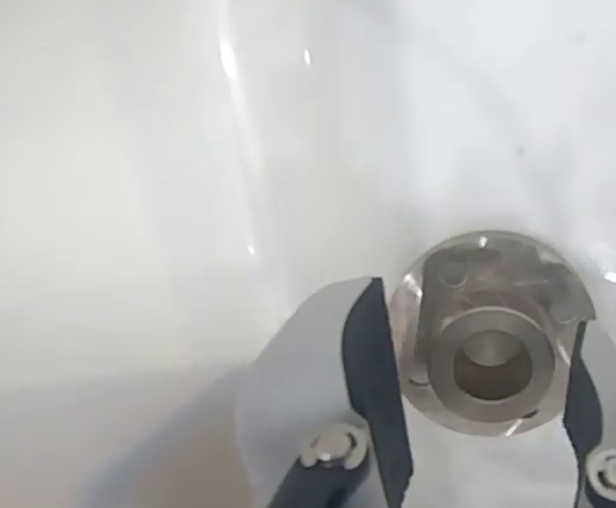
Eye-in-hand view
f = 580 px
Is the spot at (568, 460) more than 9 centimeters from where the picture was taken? yes
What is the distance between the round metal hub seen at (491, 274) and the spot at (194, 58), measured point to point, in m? Best guess: 0.084 meters.
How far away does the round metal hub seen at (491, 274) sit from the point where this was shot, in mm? 128 millimeters from the camera.
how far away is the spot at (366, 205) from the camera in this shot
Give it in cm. The spot at (366, 205) sits about 14.7 centimeters away.
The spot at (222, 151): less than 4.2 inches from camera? no
